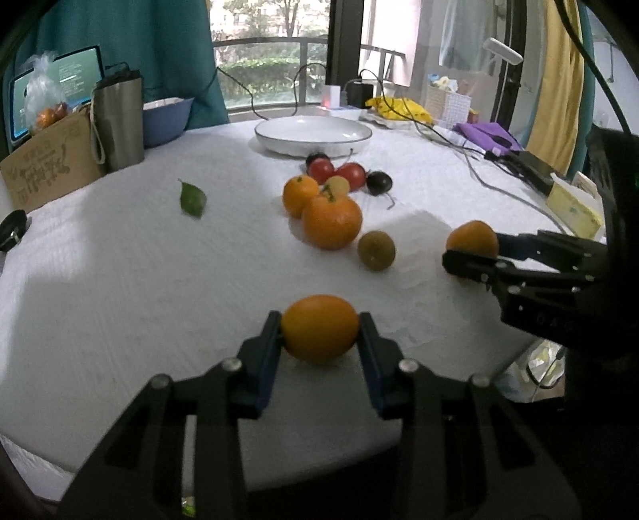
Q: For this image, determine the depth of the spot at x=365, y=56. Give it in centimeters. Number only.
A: 155.2
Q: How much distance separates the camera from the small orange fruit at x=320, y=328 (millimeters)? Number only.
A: 96
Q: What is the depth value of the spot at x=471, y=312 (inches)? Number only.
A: 5.6
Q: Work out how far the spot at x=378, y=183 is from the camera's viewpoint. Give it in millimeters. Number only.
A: 234
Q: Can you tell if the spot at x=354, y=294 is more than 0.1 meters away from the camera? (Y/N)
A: Y.
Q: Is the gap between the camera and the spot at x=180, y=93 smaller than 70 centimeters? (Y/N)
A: Y.
